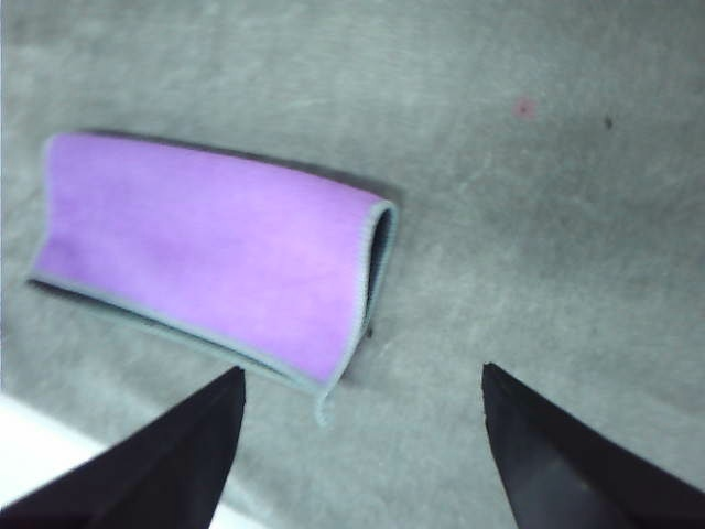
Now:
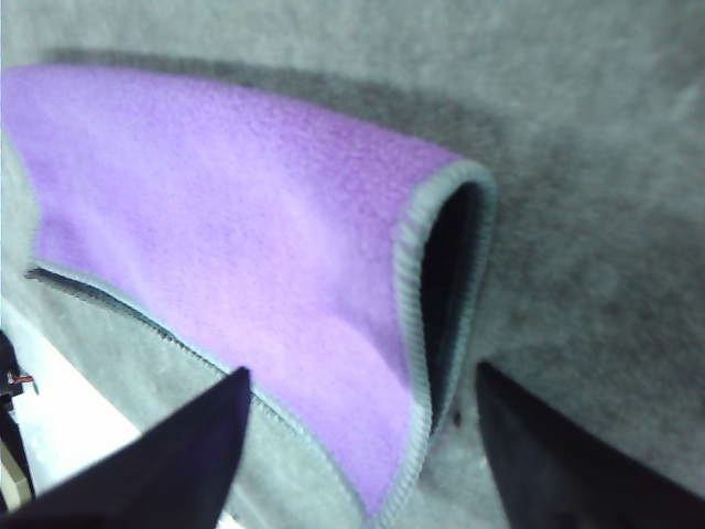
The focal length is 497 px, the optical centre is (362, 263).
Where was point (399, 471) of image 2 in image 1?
[342, 353]
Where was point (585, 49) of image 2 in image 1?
[429, 166]
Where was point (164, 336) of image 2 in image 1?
[153, 324]
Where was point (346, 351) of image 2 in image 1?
[312, 302]
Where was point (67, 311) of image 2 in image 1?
[15, 332]
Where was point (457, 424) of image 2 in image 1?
[370, 336]
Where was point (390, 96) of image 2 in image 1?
[349, 177]
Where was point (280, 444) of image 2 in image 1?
hidden
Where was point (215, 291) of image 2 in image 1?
[217, 281]
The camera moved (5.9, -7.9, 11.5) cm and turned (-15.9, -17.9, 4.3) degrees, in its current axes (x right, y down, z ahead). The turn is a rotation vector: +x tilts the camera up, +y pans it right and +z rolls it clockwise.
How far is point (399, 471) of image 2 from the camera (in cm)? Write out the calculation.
Match in image 1: (342, 353)
Lens distortion: small
Corrected for the turn = (342, 353) rotated by (15.9, 17.9, -4.3) degrees = (503, 209)
Disparity in y = 209 - 471 = -262 px
Pixels from centre = 209 - 263 = -54 px
Depth = (focal length * move down - pixels from centre * move ahead) / disparity = (497 * (-7.9) - (-54) * 11.5) / (-262) = (-3926.3 - (-621)) / (-262) = -3305.3 / (-262) = 12.6 cm
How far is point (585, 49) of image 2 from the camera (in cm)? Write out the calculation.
Match in image 1: (429, 166)
Lens distortion: small
Corrected for the turn = (429, 166) rotated by (15.9, 17.9, -4.3) degrees = (603, -23)
Disparity in y = -23 - 49 = -72 px
Pixels from centre = -23 - 263 = -286 px
Depth = (focal length * move down - pixels from centre * move ahead) / disparity = (497 * (-7.9) - (-286) * 11.5) / (-72) = (-3926.3 - (-3289)) / (-72) = -637.3 / (-72) = 8.9 cm
